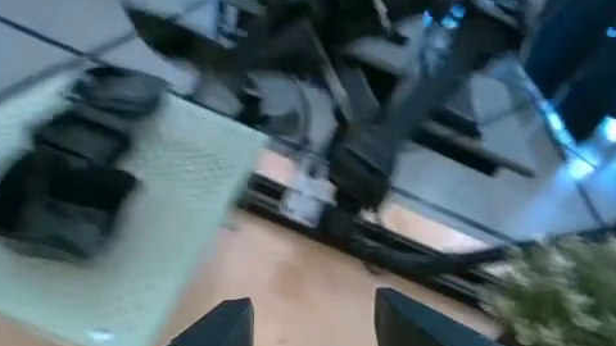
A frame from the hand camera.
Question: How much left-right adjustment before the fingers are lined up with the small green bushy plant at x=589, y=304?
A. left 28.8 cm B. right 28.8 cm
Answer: B.

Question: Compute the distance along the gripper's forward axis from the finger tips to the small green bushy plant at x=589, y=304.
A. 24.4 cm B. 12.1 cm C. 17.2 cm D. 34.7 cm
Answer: A.

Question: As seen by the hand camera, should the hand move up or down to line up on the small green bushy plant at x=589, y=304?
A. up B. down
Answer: B.

